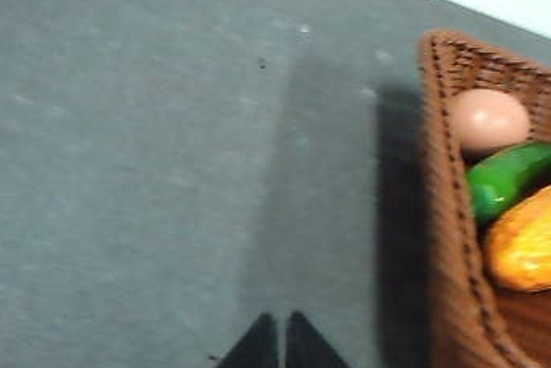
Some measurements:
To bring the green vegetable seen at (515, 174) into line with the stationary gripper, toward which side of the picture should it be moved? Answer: Left
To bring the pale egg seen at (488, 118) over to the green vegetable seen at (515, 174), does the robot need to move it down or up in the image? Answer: Down
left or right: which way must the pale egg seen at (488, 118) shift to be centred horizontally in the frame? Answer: Left
